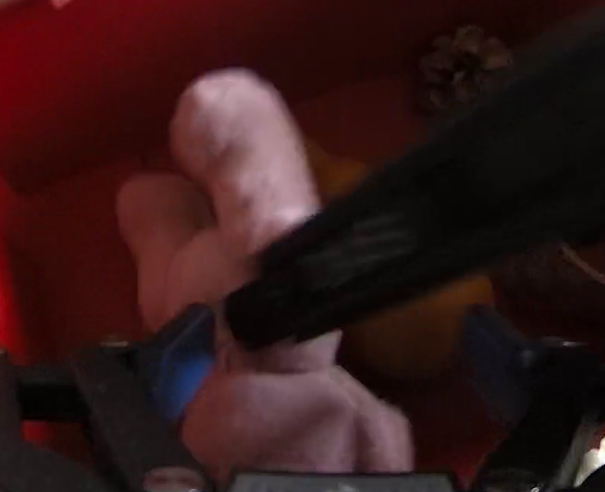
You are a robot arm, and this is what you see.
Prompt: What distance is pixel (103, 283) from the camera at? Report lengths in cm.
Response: 25.6 centimeters.

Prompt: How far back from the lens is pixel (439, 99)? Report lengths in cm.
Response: Somewhere near 26.2 centimeters.

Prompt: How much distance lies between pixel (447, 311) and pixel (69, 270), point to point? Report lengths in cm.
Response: Close to 17.1 centimeters.

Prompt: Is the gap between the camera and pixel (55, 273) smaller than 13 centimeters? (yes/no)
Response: no

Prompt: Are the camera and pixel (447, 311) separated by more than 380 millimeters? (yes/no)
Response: no

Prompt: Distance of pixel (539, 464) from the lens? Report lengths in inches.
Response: Close to 2.6 inches.

